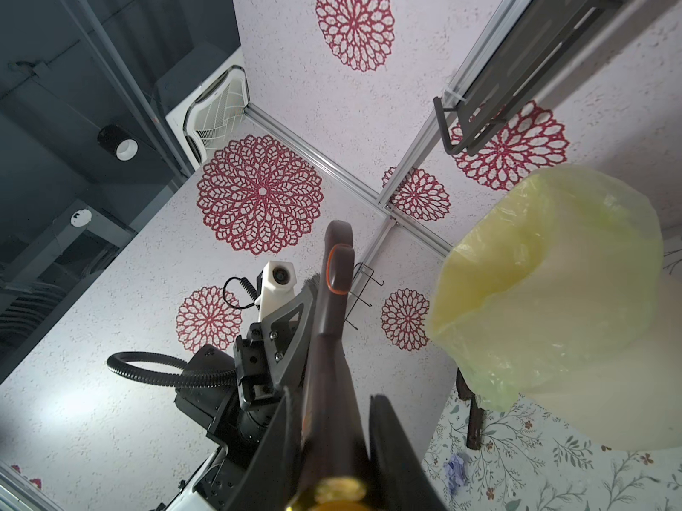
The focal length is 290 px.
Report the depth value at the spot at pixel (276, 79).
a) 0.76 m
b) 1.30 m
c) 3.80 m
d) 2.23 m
a) 0.76 m
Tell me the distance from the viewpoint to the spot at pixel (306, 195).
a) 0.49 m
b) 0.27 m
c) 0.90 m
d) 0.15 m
c) 0.90 m
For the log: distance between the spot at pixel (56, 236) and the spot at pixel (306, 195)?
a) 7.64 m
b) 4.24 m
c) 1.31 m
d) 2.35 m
d) 2.35 m
